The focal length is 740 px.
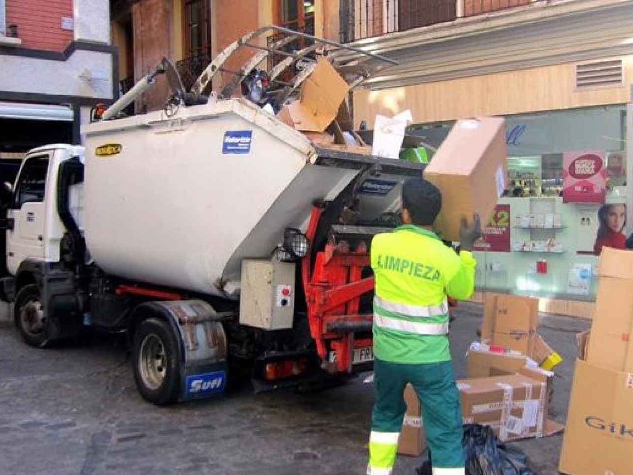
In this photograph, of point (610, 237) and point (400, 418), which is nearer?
point (400, 418)

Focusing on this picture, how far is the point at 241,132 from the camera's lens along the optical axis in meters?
5.04

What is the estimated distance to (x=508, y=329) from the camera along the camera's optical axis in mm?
5936

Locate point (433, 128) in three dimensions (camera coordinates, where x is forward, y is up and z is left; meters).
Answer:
(11.21, 1.67, -1.79)

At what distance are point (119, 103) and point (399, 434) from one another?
4068 mm

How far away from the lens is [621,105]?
355 inches

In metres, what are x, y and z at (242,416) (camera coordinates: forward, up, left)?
(5.63, -1.36, 0.57)

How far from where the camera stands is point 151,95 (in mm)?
15892

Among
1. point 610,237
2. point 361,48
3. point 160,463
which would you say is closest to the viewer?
point 160,463

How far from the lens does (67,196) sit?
7811 mm

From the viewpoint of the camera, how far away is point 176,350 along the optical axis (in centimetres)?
556

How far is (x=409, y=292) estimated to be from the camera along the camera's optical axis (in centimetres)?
354

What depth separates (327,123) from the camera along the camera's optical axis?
17.3 feet

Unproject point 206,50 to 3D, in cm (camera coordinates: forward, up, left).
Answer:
(1618, 409, 239)

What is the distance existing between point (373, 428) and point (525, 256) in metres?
7.15

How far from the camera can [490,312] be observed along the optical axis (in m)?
6.06

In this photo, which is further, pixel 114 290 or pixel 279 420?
pixel 114 290

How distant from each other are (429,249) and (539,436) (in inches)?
85.8

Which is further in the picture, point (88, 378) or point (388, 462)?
point (88, 378)

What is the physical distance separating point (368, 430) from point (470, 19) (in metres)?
6.83

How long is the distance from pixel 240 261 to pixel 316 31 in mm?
8398

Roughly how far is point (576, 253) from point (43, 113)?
26.2 feet

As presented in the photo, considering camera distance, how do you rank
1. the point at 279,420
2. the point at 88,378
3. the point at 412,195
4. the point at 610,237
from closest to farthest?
the point at 412,195, the point at 279,420, the point at 88,378, the point at 610,237
